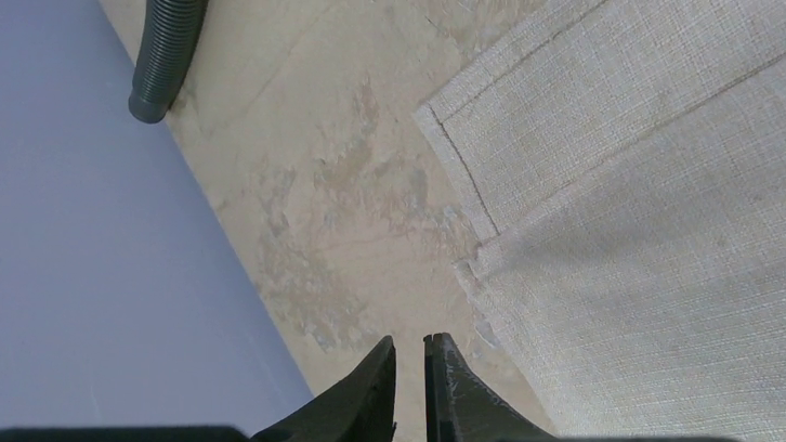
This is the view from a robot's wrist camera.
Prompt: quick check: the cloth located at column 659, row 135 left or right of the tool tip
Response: Right, that's it.

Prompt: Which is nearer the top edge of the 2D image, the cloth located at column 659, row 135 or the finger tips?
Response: The cloth located at column 659, row 135 is closer to the top edge than the finger tips.

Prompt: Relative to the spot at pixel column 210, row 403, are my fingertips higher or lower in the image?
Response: The fingertips are higher in the image.

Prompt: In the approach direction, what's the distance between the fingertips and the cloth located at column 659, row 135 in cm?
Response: Looks like 3.2 centimetres.

